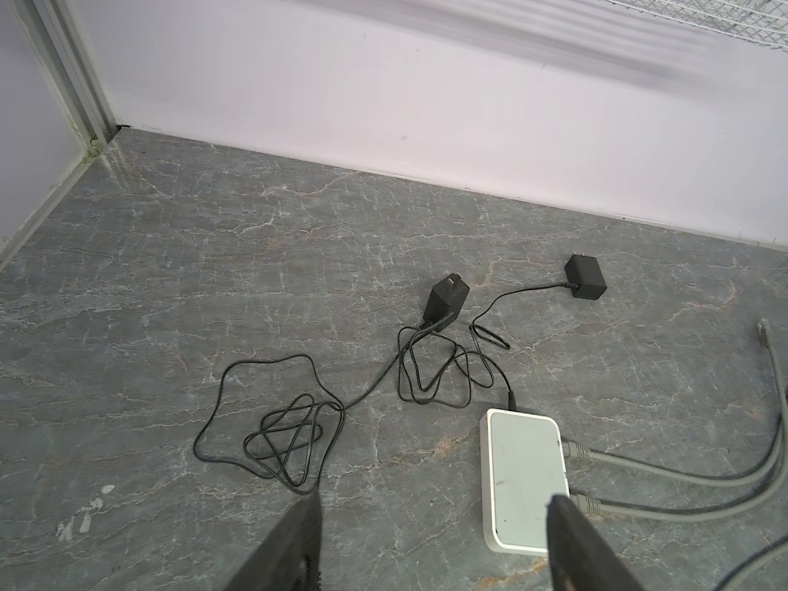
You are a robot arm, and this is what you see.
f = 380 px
In the left-right direction, the switch is displaced from the claw by eighty-five millimetres right.
From the lens, the switch is about three hundred twenty-two millimetres away.
